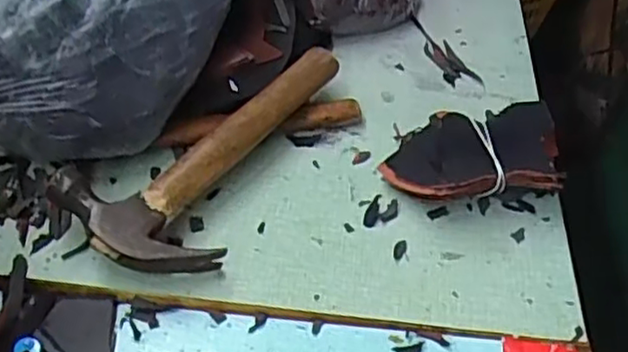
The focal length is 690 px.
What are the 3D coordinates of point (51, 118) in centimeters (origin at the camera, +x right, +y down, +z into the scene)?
(-18.9, -4.2, 49.7)

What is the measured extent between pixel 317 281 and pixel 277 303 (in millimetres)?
34

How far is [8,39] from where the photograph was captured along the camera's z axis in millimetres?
457

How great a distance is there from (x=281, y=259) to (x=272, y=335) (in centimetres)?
5.9

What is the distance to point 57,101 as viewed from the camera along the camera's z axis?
1.602ft

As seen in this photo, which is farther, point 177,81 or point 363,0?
point 363,0

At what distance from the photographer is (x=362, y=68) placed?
64.1cm

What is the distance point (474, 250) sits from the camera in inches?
21.15

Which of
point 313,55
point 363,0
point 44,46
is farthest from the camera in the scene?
point 363,0

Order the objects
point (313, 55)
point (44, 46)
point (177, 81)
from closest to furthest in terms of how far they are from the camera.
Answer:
point (44, 46) → point (177, 81) → point (313, 55)

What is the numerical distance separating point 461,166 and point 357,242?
11.5 cm

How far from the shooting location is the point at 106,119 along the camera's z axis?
1.668 feet

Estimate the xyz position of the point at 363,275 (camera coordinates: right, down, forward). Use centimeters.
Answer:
(3.7, 7.4, 51.2)

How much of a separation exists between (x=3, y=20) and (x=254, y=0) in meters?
0.22

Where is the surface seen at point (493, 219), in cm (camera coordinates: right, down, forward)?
(14.6, 3.6, 56.0)

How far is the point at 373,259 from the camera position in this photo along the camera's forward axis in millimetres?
522

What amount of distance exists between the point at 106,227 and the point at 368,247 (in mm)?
194

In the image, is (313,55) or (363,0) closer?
(313,55)

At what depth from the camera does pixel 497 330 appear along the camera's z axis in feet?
1.61

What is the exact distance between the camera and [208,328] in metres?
0.48

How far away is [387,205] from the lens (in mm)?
554

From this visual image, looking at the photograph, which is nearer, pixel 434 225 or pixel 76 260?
pixel 76 260

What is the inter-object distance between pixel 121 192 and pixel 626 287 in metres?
1.35
